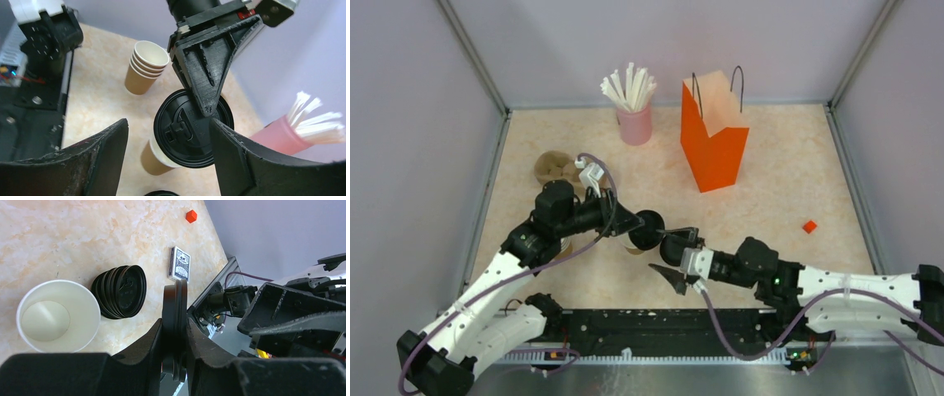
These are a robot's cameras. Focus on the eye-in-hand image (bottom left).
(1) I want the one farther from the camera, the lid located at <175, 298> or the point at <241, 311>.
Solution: the point at <241, 311>
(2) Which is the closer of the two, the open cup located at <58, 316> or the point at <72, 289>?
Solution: the point at <72, 289>
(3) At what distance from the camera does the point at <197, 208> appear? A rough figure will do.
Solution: approx. 64 cm
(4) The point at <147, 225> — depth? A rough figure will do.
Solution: approx. 45 cm
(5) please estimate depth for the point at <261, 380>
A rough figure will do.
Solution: approx. 3 cm
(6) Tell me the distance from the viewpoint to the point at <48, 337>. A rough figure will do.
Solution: approx. 27 cm
